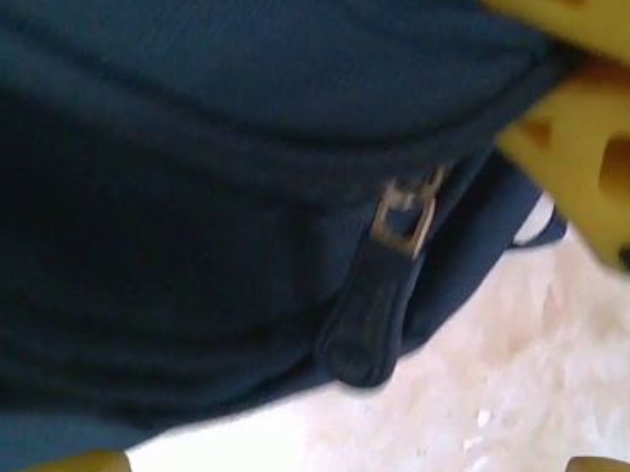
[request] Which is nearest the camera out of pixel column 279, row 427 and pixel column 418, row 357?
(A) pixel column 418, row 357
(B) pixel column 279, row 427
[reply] B
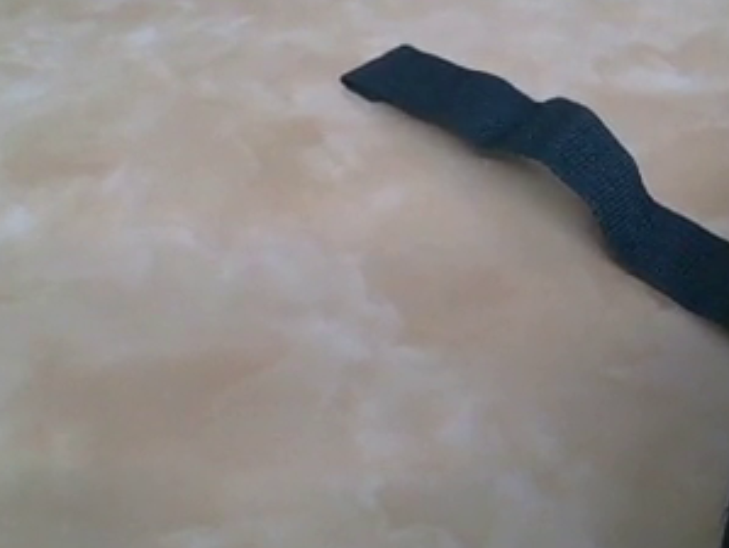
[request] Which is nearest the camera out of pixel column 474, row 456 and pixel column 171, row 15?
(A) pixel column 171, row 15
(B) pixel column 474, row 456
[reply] B
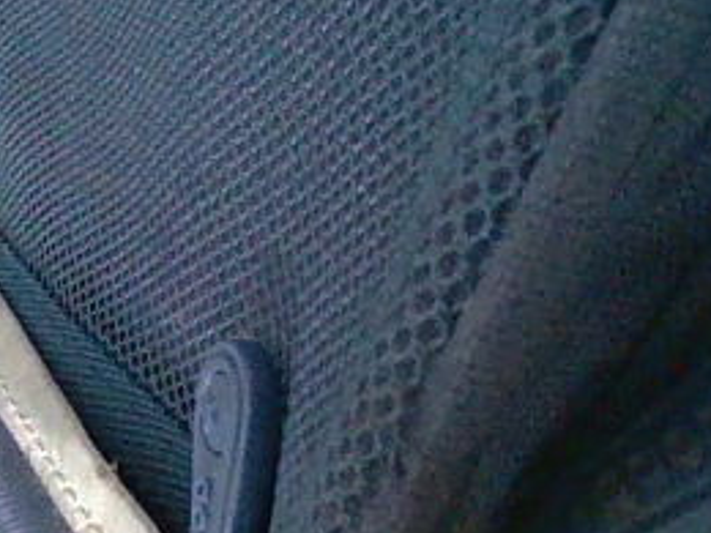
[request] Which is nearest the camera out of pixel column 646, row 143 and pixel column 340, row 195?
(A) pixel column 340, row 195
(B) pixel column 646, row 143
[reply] B
